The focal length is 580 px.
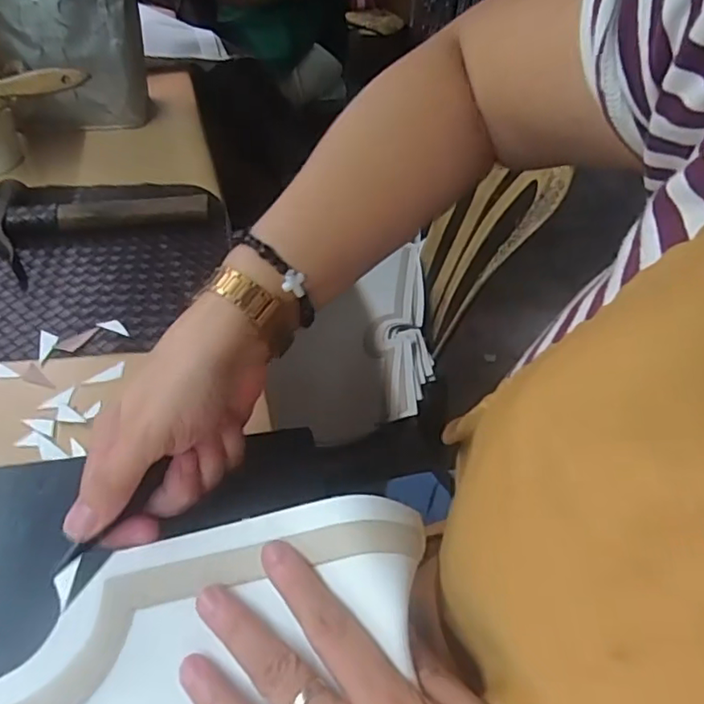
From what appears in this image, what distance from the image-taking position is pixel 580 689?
182 mm

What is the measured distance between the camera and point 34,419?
36.3cm

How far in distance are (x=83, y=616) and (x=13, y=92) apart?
0.463 metres

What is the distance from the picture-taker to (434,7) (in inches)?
93.86

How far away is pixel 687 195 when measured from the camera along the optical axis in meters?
0.189

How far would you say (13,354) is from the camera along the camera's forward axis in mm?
400

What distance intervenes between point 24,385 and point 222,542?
0.208 metres

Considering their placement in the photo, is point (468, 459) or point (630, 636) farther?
point (468, 459)

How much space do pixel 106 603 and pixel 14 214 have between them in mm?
369

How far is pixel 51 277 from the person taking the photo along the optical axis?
1.489ft

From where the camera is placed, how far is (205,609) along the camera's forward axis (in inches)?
10.12

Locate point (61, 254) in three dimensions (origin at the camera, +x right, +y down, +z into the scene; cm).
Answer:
(-25.0, -8.4, 47.4)

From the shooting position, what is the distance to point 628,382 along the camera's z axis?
0.173 metres

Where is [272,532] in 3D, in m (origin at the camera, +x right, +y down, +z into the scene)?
(-0.038, 0.081, 0.274)

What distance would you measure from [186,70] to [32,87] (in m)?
0.345

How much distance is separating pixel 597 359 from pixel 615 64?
0.117m

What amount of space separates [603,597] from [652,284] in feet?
0.295

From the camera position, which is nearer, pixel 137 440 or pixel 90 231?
pixel 137 440

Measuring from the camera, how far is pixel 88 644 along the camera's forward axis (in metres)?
0.250

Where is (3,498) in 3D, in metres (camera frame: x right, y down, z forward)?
(-0.186, 0.077, 0.303)

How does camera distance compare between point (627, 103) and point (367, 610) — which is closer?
point (627, 103)

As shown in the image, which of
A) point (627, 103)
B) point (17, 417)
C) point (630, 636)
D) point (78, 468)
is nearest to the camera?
point (630, 636)

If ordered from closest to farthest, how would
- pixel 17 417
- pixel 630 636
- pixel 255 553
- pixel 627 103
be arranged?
pixel 630 636, pixel 627 103, pixel 255 553, pixel 17 417
